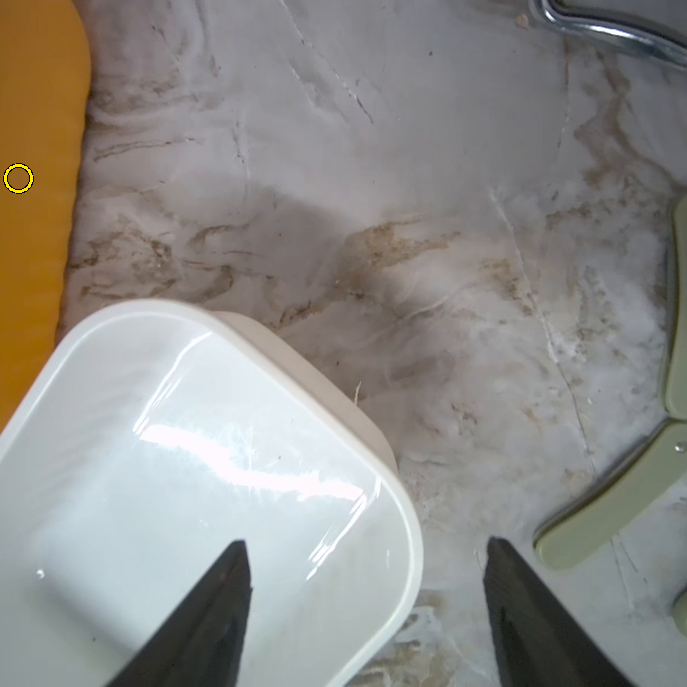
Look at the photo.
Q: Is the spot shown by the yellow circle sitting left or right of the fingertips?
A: left
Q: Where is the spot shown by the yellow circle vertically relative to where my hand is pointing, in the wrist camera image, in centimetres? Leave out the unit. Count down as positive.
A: -7.3
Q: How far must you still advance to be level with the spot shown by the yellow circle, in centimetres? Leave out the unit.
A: 10.0
